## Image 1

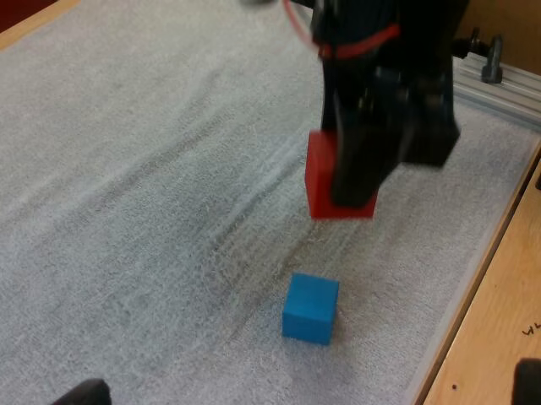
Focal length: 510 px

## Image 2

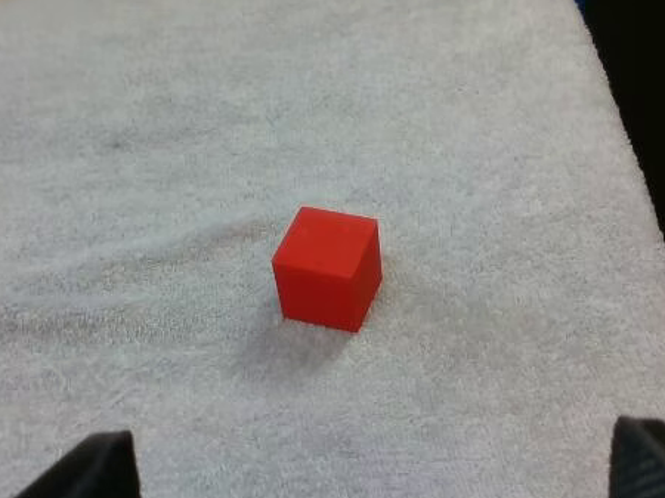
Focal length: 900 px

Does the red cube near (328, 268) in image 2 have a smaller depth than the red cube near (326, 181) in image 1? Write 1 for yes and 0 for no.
0
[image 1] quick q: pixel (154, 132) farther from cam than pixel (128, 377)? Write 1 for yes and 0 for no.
1
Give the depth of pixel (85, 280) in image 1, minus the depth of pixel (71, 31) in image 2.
-13.6 centimeters.
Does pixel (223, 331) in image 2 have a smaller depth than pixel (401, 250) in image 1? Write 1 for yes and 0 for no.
1
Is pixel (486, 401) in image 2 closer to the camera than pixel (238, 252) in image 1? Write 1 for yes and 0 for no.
1
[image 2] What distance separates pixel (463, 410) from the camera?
~38.7 centimeters.
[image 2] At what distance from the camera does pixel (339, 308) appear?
~41.5 centimeters.
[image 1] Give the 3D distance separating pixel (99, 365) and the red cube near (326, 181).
~26.3 centimeters.
